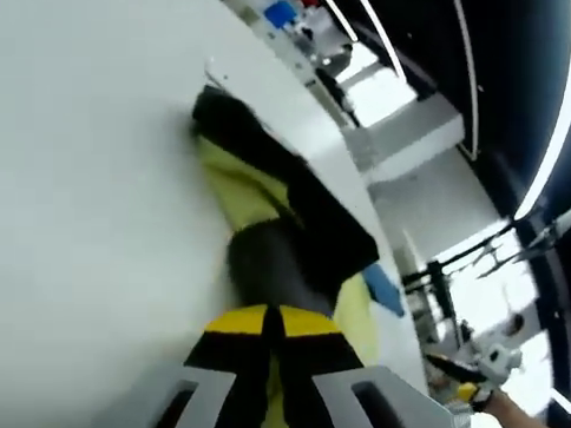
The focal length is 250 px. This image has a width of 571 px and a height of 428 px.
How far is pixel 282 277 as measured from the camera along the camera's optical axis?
0.491 ft

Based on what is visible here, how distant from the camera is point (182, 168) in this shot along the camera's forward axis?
0.17 metres

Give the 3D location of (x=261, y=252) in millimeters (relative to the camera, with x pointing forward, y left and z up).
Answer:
(159, 15, -25)

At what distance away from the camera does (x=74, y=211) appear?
0.288ft

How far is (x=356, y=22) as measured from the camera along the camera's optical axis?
4.35 meters

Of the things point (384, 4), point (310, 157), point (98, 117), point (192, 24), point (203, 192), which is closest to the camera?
point (98, 117)

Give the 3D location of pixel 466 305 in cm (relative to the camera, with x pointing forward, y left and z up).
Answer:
(258.0, -247.9, -127.4)

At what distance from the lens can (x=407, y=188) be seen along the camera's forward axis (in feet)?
14.10

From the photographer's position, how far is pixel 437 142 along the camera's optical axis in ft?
11.60

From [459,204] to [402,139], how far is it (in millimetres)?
1574

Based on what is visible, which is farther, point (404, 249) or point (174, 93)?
point (404, 249)

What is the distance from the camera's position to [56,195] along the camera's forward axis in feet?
0.27

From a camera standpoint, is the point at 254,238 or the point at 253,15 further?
the point at 253,15

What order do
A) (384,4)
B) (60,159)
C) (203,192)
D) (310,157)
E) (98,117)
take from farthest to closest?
(384,4), (310,157), (203,192), (98,117), (60,159)

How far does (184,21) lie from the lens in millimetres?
293

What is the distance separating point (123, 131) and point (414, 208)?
4.67 m

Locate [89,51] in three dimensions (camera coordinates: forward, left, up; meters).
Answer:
(0.118, 0.153, 0.127)

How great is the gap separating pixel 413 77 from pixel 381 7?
1.56 metres

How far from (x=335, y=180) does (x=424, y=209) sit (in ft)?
13.78

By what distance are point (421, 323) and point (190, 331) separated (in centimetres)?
235.1

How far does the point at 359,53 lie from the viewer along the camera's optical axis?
4.93m

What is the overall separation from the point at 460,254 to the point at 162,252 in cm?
103.5
